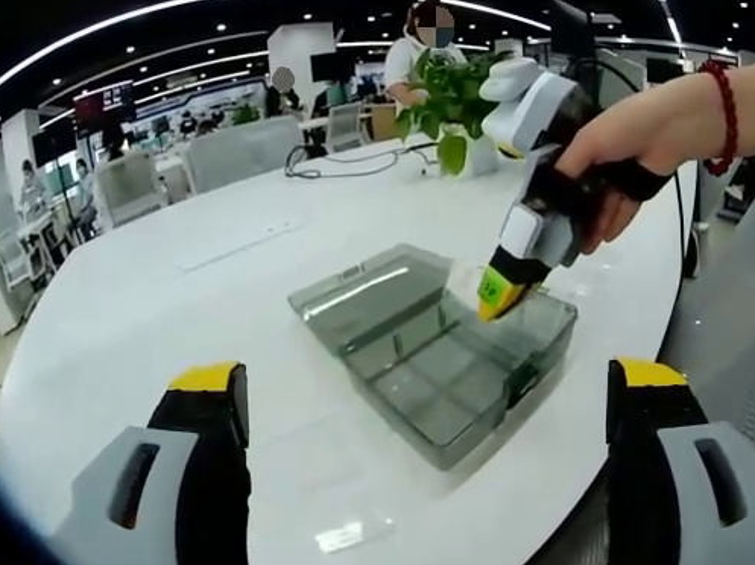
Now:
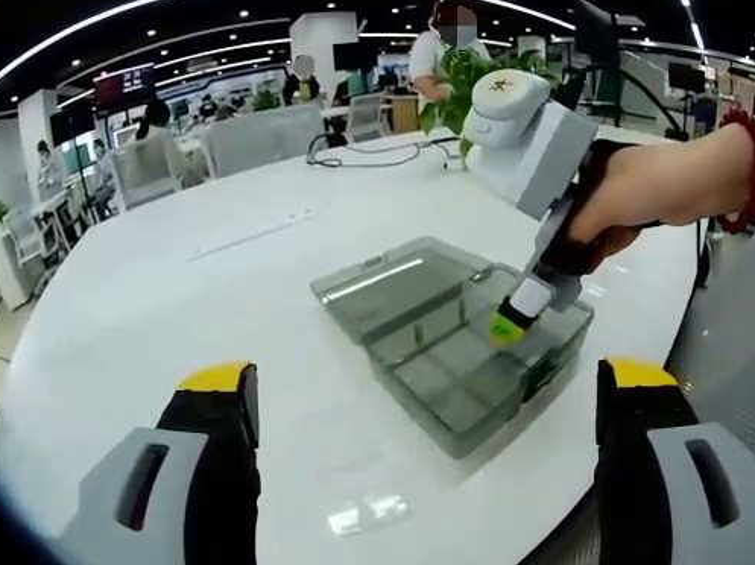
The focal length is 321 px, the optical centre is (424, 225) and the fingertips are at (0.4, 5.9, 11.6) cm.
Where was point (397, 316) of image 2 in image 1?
[375, 326]
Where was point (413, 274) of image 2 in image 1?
[392, 283]
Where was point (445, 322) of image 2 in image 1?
[425, 331]
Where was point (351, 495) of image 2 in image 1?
[335, 511]
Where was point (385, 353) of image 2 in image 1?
[363, 365]
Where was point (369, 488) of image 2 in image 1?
[353, 504]
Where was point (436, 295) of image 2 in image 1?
[414, 302]
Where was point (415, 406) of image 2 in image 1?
[396, 418]
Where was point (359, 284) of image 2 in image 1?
[339, 297]
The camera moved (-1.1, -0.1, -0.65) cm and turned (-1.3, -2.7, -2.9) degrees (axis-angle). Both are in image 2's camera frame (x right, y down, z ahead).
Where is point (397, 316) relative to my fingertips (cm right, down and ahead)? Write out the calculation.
Match in image 1: (375, 326)
Lens distortion: too large to triangulate
Estimated depth ≈ 26.6 cm
Right of the camera ≈ -2.3 cm
Down from the camera ≈ 7.8 cm
From the fingertips = (right, down, depth) - fingertips = (-2.3, 7.8, 26.6) - (0.4, 5.9, 11.6) = (-2.7, 1.9, 15.0) cm
If I closed now, would that point be between the fingertips? no
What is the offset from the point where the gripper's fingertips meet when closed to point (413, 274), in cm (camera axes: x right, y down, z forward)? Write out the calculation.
Match in image 1: (392, 283)
Lens distortion: small
With the camera's turn undone = (392, 283) rotated by (1.3, 2.7, 2.9) degrees = (405, 274)
Shift in x = 405 - 413 = -8 px, too small to triangulate
Estimated depth ≈ 34.7 cm
Right of the camera = (x - centre x) * depth / focal length = (413 - 424) * 34.7 / 321 = -1.2 cm
Down from the camera = (y - centre y) * depth / focal length = (274 - 225) * 34.7 / 321 = 5.3 cm
From the fingertips = (right, down, depth) - fingertips = (-1.2, 5.3, 34.7) - (0.4, 5.9, 11.6) = (-1.6, -0.6, 23.1) cm
If I closed now, would that point be between the fingertips? no
